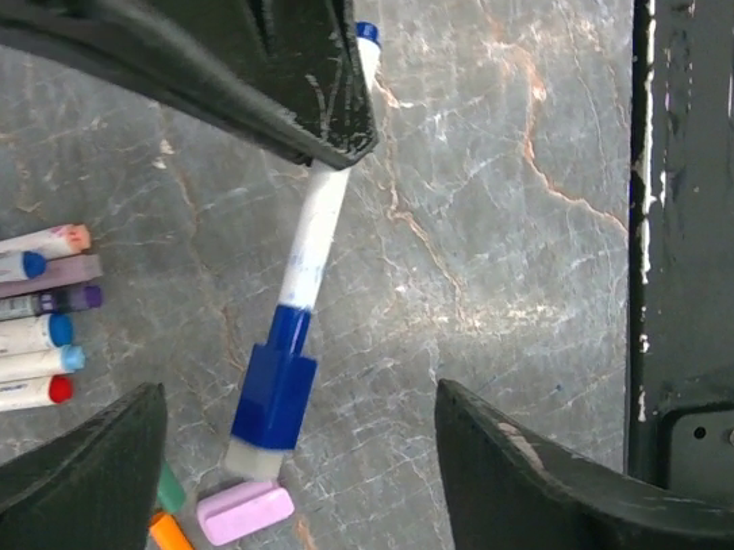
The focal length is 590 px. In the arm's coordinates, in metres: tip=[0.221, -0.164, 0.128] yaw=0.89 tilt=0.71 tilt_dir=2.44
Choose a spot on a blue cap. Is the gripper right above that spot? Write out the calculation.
Blue cap: at (33, 260)
Going straight down, the gripper lands at: (298, 394)
Gap right in the picture ~ -0.107 m
Gap up in the picture ~ 0.029 m
Picture right, in the arm's axes = (cos(yaw), sin(yaw)) = (cos(0.89), sin(0.89)) = (0.629, 0.777)
Picture up, in the arm's axes = (-sin(yaw), cos(yaw)) = (-0.777, 0.629)
Move = gap right * picture right + gap up * picture up = -0.107 * (0.629, 0.777) + 0.029 * (-0.777, 0.629) = (-0.090, -0.065) m
New position = tip + move = (0.221, -0.164) + (-0.090, -0.065) = (0.131, -0.229) m
Length of the move = sqrt((-0.090)**2 + (-0.065)**2) = 0.111 m
Lined up (within 0.02 m)? 0.111 >= 0.02, so no
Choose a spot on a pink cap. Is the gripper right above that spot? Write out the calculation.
Pink cap: at (252, 506)
Going straight down, the gripper lands at: (298, 394)
Gap right in the picture ~ -0.021 m
Gap up in the picture ~ -0.084 m
Picture right, in the arm's axes = (cos(yaw), sin(yaw)) = (cos(0.89), sin(0.89)) = (0.629, 0.777)
Picture up, in the arm's axes = (-sin(yaw), cos(yaw)) = (-0.777, 0.629)
Move = gap right * picture right + gap up * picture up = -0.021 * (0.629, 0.777) + (-0.084) * (-0.777, 0.629) = (0.052, -0.069) m
New position = tip + move = (0.221, -0.164) + (0.052, -0.069) = (0.273, -0.233) m
Length of the move = sqrt(0.052**2 + (-0.069)**2) = 0.086 m
Lined up (within 0.02 m)? 0.086 >= 0.02, so no
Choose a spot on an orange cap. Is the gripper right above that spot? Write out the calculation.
Orange cap: at (168, 535)
Going straight down, the gripper lands at: (298, 394)
Gap right in the picture ~ -0.063 m
Gap up in the picture ~ -0.102 m
Picture right, in the arm's axes = (cos(yaw), sin(yaw)) = (cos(0.89), sin(0.89)) = (0.629, 0.777)
Picture up, in the arm's axes = (-sin(yaw), cos(yaw)) = (-0.777, 0.629)
Move = gap right * picture right + gap up * picture up = -0.063 * (0.629, 0.777) + (-0.102) * (-0.777, 0.629) = (0.040, -0.113) m
New position = tip + move = (0.221, -0.164) + (0.040, -0.113) = (0.261, -0.277) m
Length of the move = sqrt(0.040**2 + (-0.113)**2) = 0.120 m
Lined up (within 0.02 m)? 0.120 >= 0.02, so no
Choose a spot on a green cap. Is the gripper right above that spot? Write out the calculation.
Green cap: at (172, 495)
Going straight down, the gripper lands at: (298, 394)
Gap right in the picture ~ -0.059 m
Gap up in the picture ~ -0.083 m
Picture right, in the arm's axes = (cos(yaw), sin(yaw)) = (cos(0.89), sin(0.89)) = (0.629, 0.777)
Picture up, in the arm's axes = (-sin(yaw), cos(yaw)) = (-0.777, 0.629)
Move = gap right * picture right + gap up * picture up = -0.059 * (0.629, 0.777) + (-0.083) * (-0.777, 0.629) = (0.027, -0.098) m
New position = tip + move = (0.221, -0.164) + (0.027, -0.098) = (0.248, -0.262) m
Length of the move = sqrt(0.027**2 + (-0.098)**2) = 0.102 m
Lined up (within 0.02 m)? 0.102 >= 0.02, so no
